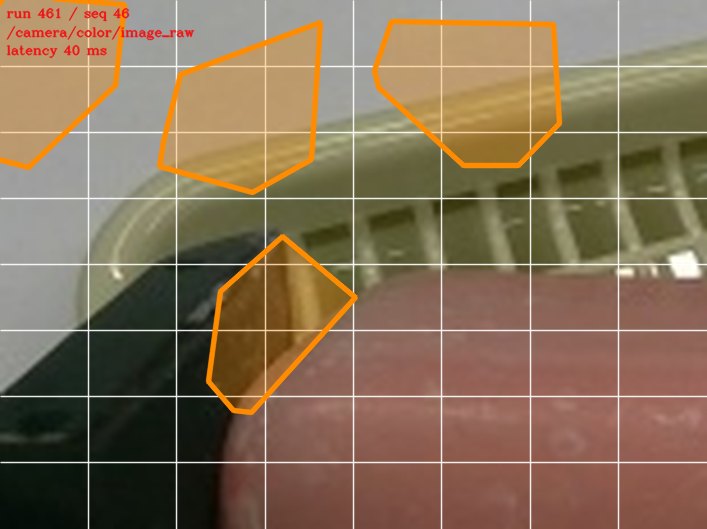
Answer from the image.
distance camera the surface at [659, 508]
From the lens, the surface at [659, 508] is about 6.5 centimetres away.

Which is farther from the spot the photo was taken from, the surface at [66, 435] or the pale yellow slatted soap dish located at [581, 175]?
Of the two, the surface at [66, 435] and the pale yellow slatted soap dish located at [581, 175], the farther is the pale yellow slatted soap dish located at [581, 175].

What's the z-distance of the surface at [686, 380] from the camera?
The estimated depth of the surface at [686, 380] from the camera is 6.7 centimetres.

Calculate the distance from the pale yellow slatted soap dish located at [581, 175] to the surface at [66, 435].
The surface at [66, 435] lies at a distance from the pale yellow slatted soap dish located at [581, 175] of about 9.8 centimetres.

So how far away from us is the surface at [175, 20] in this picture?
From where the picture was taken, the surface at [175, 20] is about 20.2 centimetres away.

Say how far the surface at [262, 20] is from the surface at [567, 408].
The real-world distance between the surface at [262, 20] and the surface at [567, 408] is approximately 14.7 centimetres.

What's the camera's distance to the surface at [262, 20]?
The camera is separated from the surface at [262, 20] by 19.9 centimetres.

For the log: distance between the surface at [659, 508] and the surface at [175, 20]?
Measured in 3D, the distance from the surface at [659, 508] to the surface at [175, 20] is 16.1 centimetres.

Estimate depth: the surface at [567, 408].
The camera is separated from the surface at [567, 408] by 6.8 centimetres.

